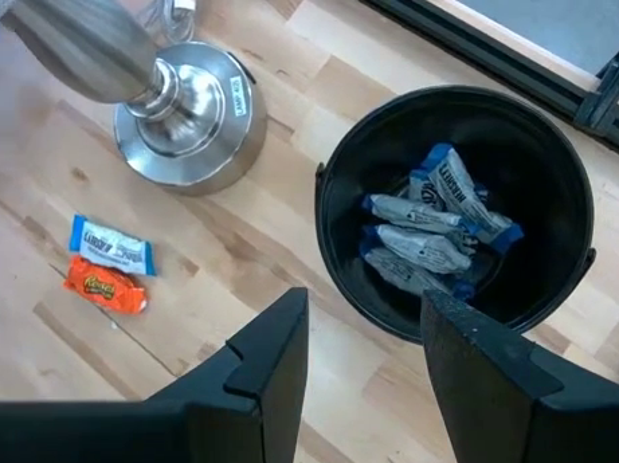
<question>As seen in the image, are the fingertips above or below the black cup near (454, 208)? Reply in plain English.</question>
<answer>In the image, the fingertips are below the black cup near (454, 208).</answer>
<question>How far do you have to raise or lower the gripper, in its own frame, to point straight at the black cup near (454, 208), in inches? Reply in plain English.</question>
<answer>The up/down move of the end effector in its own frame that lines it up with the black cup near (454, 208) is 1.3 in down.</answer>
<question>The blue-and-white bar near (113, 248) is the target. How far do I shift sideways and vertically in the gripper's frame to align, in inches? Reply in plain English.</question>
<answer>Aligning the claw with the blue-and-white bar near (113, 248) in the tool frame takes 8.0 in to the left and 3.3 in down.</answer>
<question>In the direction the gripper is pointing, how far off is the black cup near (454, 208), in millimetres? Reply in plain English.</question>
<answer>Along the gripper's pointing direction, the black cup near (454, 208) lies ahead of the fingertips by 206 mm.</answer>
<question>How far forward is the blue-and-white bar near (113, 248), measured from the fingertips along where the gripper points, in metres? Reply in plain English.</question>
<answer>The axial distance from the jaws to the blue-and-white bar near (113, 248) is 0.254 m.</answer>
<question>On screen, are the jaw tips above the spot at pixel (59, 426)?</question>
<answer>Yes.</answer>
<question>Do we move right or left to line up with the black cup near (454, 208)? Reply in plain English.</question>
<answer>From the hand's current position, the black cup near (454, 208) is to the right.</answer>
